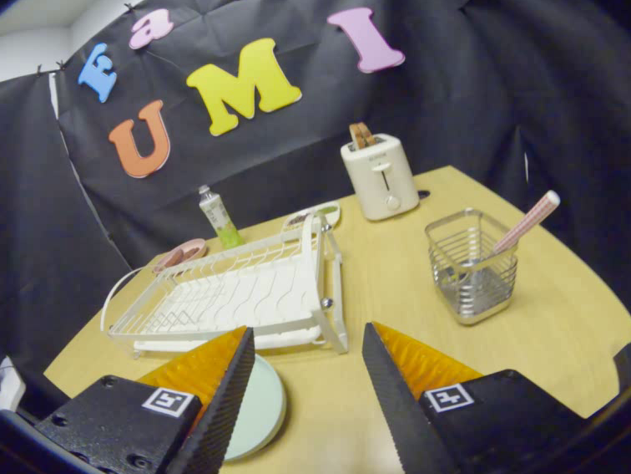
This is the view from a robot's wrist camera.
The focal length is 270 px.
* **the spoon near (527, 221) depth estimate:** 17 centimetres
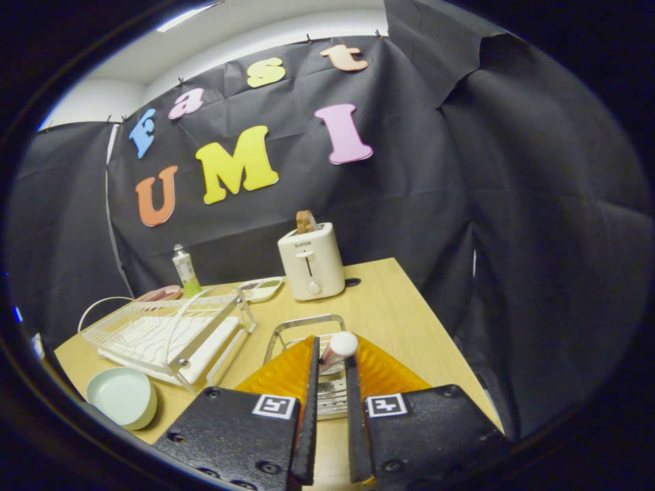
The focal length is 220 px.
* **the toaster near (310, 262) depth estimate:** 46 centimetres
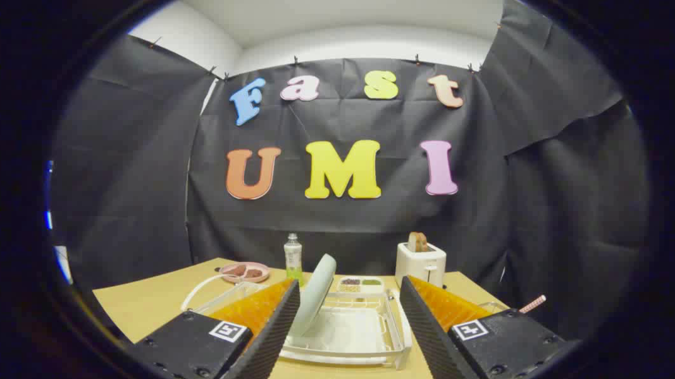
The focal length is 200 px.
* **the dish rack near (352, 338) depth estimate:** 30 centimetres
